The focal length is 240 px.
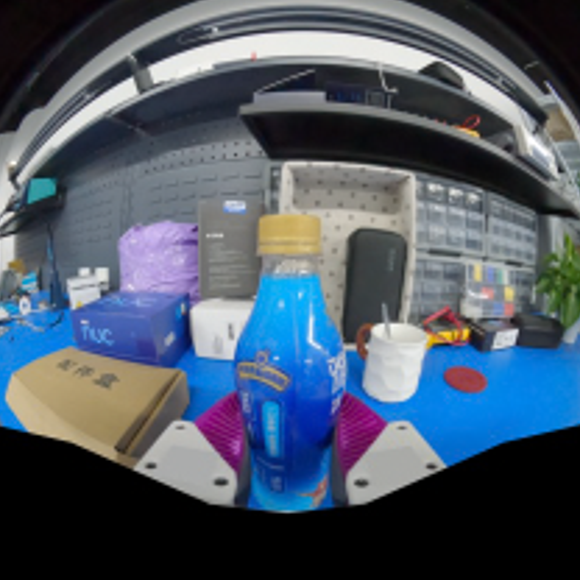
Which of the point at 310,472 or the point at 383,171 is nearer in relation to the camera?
the point at 310,472

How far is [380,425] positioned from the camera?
93mm

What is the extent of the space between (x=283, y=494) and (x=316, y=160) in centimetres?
72.2

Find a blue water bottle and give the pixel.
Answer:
(291,372)

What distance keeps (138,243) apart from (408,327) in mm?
555

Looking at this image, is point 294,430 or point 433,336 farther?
point 433,336

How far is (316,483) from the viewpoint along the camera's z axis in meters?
0.111

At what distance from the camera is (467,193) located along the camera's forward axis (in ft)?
1.470

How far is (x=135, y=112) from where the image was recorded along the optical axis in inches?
19.93

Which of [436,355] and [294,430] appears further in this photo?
[436,355]

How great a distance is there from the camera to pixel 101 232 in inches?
29.22

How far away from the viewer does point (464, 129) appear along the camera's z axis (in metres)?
0.331

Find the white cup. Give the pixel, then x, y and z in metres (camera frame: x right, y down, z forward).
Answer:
(397, 361), at (0.132, 0.087, 0.271)

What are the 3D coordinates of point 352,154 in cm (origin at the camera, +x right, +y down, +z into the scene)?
(17.5, -37.7, 58.8)

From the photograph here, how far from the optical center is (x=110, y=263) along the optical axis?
76.3 centimetres

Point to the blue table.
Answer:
[492, 405]

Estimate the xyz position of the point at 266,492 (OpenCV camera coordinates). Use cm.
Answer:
(-1.5, 12.6, 11.1)

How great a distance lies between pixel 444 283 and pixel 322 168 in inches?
15.43

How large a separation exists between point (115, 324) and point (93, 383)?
13.1 cm

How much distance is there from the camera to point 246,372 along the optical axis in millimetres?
97
